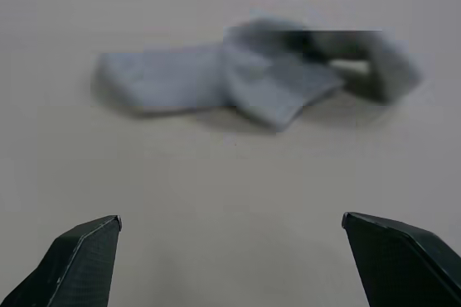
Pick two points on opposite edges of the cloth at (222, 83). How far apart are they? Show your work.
Physical span ≈ 16.9 cm
Edge pixels: (127, 105), (395, 45)
Span in pixels = √((395 - 127)² + (105 - 45)²) = 275 px
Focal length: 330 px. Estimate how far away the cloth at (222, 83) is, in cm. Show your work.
Depth = focal length × physical span / span in pixels = 330 × 16.9 / 275 = 20.3 cm
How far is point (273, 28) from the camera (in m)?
0.208
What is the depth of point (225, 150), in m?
0.192
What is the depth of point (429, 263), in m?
0.064
